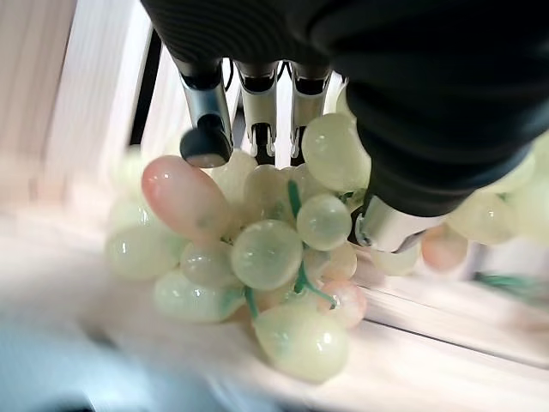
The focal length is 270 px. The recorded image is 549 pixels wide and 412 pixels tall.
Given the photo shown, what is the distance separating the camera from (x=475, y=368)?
0.133 metres

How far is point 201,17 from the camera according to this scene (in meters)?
0.061

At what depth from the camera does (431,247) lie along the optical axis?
14.5 centimetres

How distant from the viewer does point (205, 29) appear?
6.4 cm

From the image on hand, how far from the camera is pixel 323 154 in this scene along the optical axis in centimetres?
11.4

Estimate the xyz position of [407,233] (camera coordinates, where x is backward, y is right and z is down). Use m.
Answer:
(-0.087, 0.041, 0.004)

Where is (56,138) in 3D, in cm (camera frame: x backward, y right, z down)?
(-18.1, -15.1, -5.6)

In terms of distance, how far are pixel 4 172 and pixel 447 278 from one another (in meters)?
0.293

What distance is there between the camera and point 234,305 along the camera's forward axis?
0.123m

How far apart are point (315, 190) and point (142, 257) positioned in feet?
0.308

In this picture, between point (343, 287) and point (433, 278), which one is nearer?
point (343, 287)

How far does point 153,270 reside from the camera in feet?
0.454

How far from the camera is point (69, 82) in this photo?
0.594ft

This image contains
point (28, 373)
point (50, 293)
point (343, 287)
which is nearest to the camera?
point (28, 373)

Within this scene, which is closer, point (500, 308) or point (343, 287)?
point (343, 287)

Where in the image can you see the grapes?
[267, 252]

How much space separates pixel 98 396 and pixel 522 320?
0.821ft

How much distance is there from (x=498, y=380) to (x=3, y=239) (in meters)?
0.250
